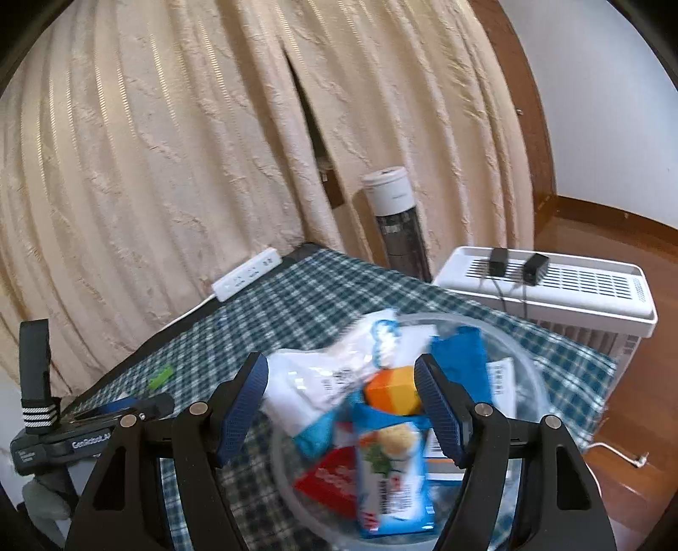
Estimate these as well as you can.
Camera-to-spot at pixel 444,293 range (centimetres)?
32.3
How far off is the spot at pixel 309,310 from whoever took this picture (centimetres)?
40.7
Depth estimate for the spot at pixel 390,161, please. Measure in centimetres.
64.3
Taking the spot at pixel 449,358 as the closer one, how much farther is the spot at pixel 331,191 (centimetres)?
46.4
For this image, determine the depth of the spot at pixel 542,341. Measure in centimetres.
19.7
How far from the camera would you say the spot at pixel 388,373 is (centimetres)?
21.1
Kindly provide the distance between the spot at pixel 388,373 and the spot at pixel 542,341. Measure in centimetres.
16.2
